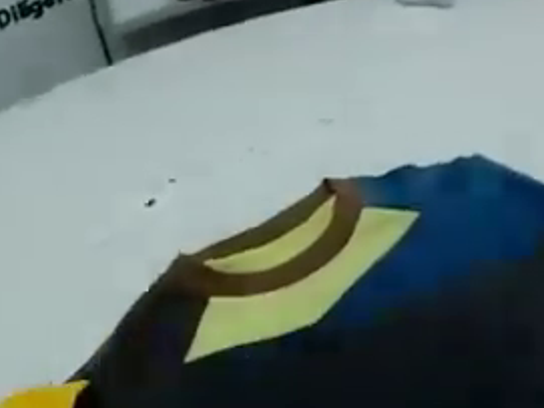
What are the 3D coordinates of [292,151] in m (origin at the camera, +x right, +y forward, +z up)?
(0.018, 0.376, 0.046)

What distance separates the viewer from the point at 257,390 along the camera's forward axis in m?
0.188

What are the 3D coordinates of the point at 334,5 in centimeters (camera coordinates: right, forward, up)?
(14.2, 94.3, 48.0)

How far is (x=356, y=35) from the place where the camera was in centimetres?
67.5

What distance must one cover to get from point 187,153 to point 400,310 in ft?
0.887

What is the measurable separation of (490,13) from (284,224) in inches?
29.86

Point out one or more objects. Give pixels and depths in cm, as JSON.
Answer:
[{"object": "white table", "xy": [470, 105], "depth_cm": 39.9}, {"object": "brown-trimmed collar", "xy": [269, 260], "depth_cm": 26.0}, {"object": "garment", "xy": [370, 376], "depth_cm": 18.3}]

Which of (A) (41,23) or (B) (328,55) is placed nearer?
(B) (328,55)

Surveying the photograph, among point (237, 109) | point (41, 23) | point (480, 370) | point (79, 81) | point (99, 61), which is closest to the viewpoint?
point (480, 370)

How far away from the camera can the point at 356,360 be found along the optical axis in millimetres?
192

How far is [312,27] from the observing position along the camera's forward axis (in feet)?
2.514

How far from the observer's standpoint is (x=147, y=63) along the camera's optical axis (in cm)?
75.6

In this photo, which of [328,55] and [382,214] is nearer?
[382,214]

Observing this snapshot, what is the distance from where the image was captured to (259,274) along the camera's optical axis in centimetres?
25.2

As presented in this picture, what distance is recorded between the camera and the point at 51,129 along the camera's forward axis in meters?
0.568

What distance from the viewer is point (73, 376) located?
0.691 feet

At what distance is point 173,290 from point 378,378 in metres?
0.132

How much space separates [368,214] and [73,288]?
0.214 meters
